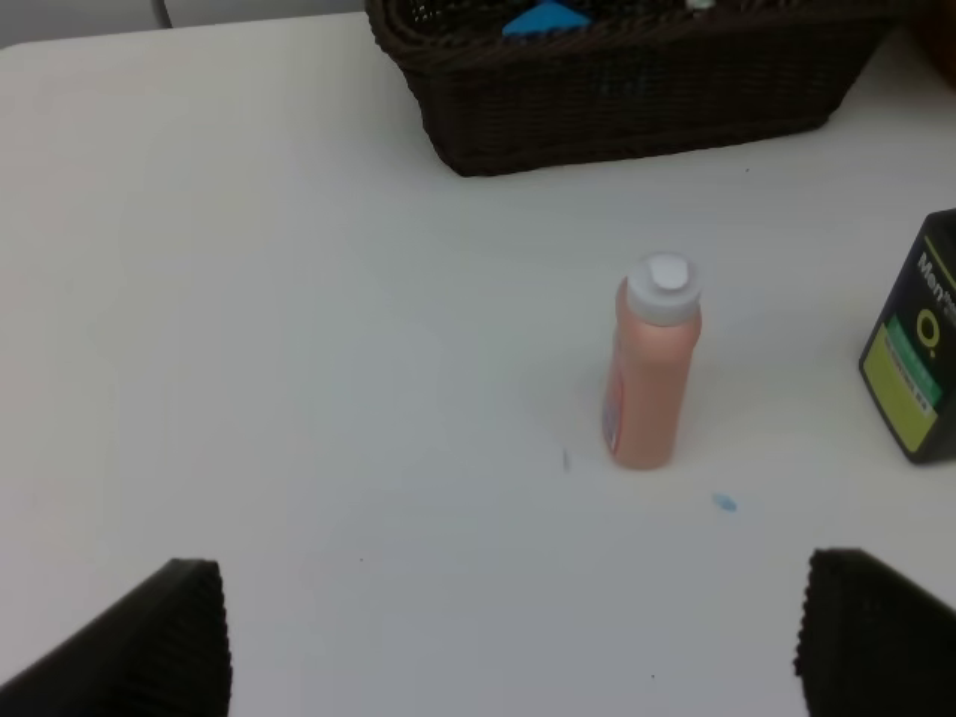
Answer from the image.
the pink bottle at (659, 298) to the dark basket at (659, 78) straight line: 22.3 cm
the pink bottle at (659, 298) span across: 3.1 cm
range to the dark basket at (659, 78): 51.5 cm
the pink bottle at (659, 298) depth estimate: 34.1 cm
